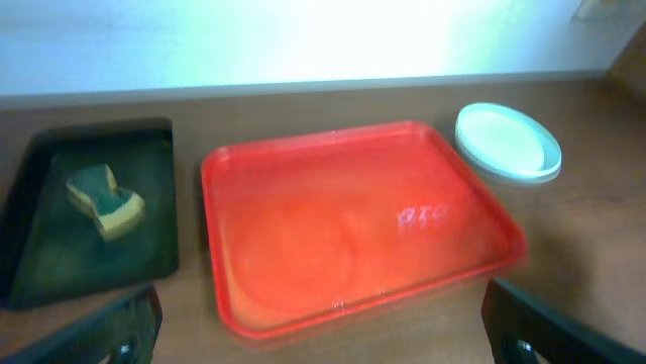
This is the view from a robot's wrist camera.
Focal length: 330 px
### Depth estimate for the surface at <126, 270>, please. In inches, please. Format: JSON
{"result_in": 14.7}

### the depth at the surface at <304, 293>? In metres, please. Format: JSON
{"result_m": 0.377}

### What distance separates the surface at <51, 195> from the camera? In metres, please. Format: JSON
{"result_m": 0.434}

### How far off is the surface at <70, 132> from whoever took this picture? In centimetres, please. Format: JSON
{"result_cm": 47.6}

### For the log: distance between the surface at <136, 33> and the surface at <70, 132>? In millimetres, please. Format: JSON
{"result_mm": 207}

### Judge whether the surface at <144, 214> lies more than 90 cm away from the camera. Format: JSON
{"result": false}

